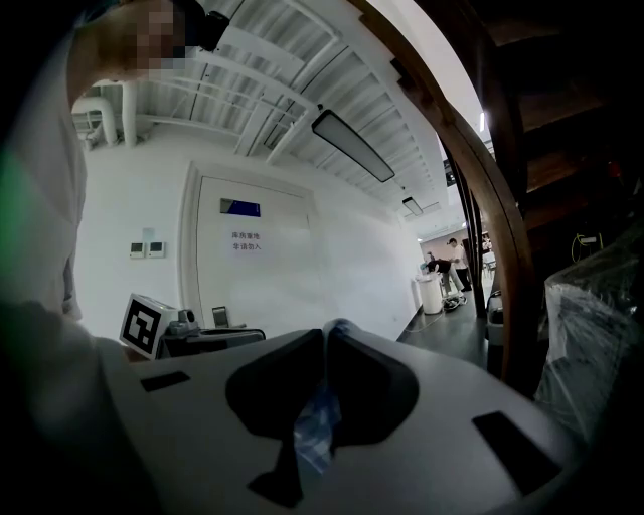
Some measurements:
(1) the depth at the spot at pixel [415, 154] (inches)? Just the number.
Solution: 67.0
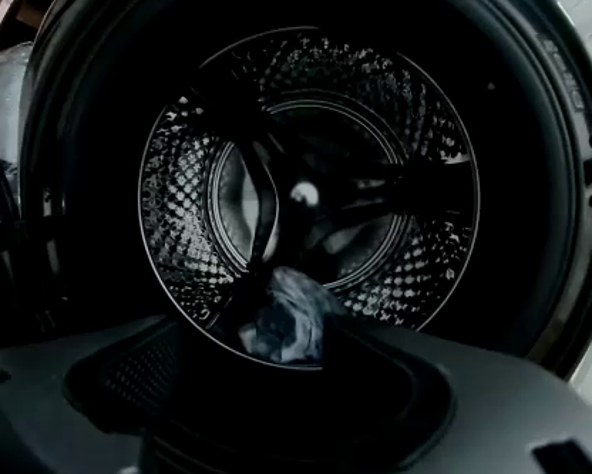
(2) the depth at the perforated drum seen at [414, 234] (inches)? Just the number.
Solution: 18.5
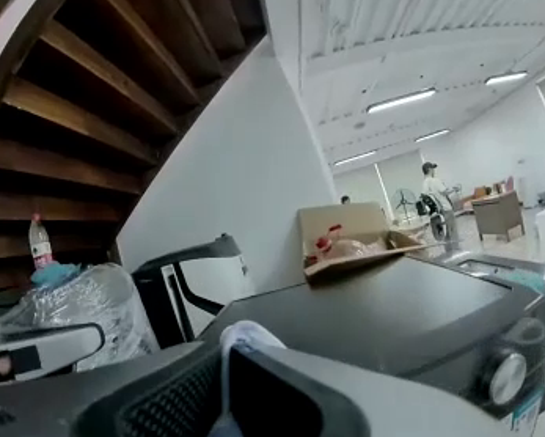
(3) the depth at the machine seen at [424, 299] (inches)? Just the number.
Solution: 14.7
